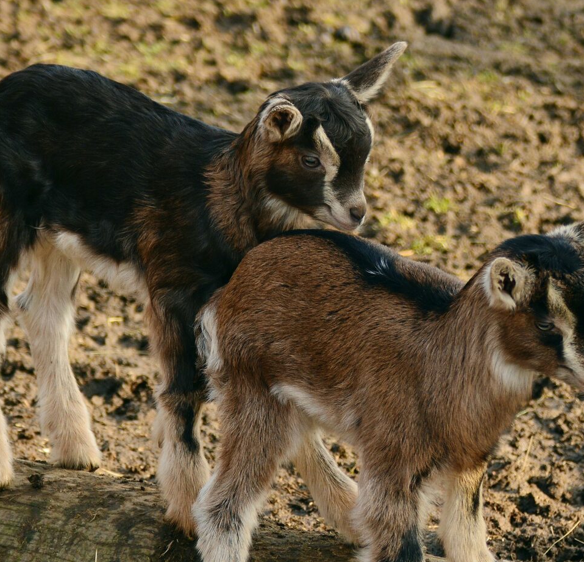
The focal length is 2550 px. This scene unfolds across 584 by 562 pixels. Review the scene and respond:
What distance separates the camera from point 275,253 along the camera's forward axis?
413 inches

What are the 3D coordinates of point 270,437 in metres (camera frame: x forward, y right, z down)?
(10.44, -0.09, 0.64)

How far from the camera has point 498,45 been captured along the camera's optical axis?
73.2 feet

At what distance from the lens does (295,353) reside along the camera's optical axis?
1031cm

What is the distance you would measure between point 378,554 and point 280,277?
1.40 m

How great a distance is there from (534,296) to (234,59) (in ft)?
40.3

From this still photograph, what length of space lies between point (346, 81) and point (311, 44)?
994 cm

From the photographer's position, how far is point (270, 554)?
10.6 m

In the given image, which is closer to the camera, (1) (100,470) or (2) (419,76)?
(1) (100,470)

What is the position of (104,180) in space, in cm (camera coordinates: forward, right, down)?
(1179, -87, -46)

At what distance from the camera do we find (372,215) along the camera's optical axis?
17.3 meters

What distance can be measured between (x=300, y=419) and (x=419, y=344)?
94 cm

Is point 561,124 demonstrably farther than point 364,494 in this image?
Yes

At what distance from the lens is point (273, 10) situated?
2252 centimetres

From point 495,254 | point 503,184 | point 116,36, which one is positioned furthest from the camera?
point 116,36

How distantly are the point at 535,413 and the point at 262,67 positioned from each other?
7.44 m

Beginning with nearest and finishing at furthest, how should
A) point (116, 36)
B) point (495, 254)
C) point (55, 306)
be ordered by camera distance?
1. point (495, 254)
2. point (55, 306)
3. point (116, 36)

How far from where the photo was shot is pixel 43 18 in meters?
21.7

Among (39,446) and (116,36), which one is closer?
(39,446)

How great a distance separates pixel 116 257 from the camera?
464 inches

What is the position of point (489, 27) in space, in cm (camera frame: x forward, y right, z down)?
(2286, 176, -226)

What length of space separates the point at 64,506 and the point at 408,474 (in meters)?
1.94

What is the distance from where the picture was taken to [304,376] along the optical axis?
10299 millimetres
